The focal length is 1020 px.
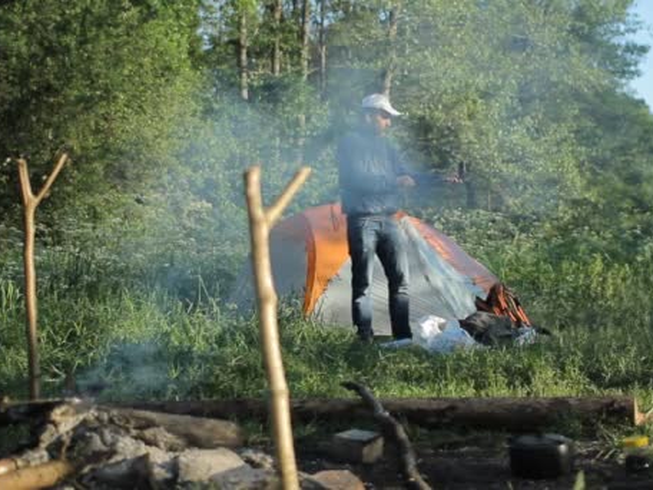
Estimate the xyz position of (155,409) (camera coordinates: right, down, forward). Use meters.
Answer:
(-0.78, 0.75, 4.70)

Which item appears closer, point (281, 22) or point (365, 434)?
point (365, 434)

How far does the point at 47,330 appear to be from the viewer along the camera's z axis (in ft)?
20.9

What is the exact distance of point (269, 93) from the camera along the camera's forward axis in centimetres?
2199

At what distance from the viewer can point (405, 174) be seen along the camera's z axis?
289 inches

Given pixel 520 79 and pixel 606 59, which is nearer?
pixel 520 79

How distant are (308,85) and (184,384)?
1675 centimetres

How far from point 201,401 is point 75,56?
11.1 meters

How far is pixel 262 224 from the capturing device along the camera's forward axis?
8.27 ft

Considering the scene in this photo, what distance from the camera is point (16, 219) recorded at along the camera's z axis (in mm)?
15301

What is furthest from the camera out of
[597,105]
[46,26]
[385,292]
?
[597,105]

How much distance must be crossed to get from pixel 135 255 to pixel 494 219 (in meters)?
9.46

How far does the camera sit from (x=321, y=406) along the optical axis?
4.74 meters

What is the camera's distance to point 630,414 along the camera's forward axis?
4.51 meters

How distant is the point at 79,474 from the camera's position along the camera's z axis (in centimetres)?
360

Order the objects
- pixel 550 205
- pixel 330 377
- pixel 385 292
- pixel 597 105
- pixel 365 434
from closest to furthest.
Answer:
1. pixel 365 434
2. pixel 330 377
3. pixel 385 292
4. pixel 550 205
5. pixel 597 105

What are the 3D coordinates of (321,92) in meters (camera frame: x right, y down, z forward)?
(-0.12, -3.55, 23.85)

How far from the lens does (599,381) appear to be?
5.87m

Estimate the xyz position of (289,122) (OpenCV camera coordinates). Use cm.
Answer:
(-77, -257, 2151)

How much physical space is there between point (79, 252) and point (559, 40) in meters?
19.7

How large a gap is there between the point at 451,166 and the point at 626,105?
18443 mm

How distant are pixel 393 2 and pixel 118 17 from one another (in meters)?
7.29
